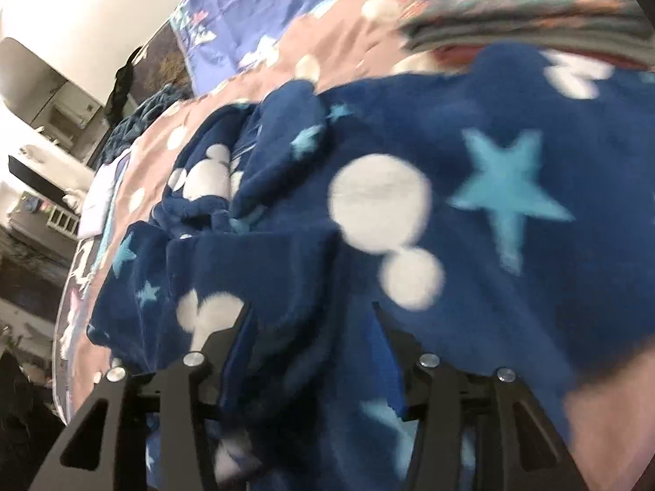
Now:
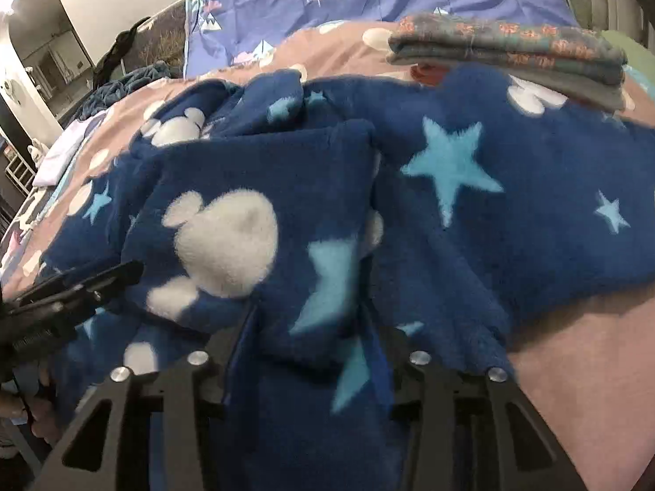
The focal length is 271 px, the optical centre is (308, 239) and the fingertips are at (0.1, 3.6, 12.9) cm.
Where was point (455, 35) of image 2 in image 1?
[471, 6]
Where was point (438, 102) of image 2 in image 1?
[475, 102]
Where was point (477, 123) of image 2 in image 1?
[526, 131]
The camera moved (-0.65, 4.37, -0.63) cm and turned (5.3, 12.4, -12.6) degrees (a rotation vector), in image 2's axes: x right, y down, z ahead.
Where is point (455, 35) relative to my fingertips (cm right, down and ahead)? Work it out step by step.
In image 1: (471, 6)
Lens distortion: too large to triangulate
Depth: about 14.6 cm
Right of the camera: about 11.9 cm
Down from the camera: about -16.5 cm
Offset = (right, down, depth) - fingertips = (11.9, -16.5, 14.6) - (0.1, 3.6, 12.9) = (11.8, -20.1, 1.7) cm
Between the fingers? no
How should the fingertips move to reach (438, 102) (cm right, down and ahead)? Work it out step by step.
In image 1: (475, 102)
Lens distortion: too large to triangulate
Depth: about 14.3 cm
Right of the camera: about 8.3 cm
Down from the camera: about -8.8 cm
Offset = (right, down, depth) - fingertips = (8.3, -8.8, 14.3) - (0.1, 3.6, 12.9) = (8.2, -12.4, 1.4) cm
Between the fingers? no
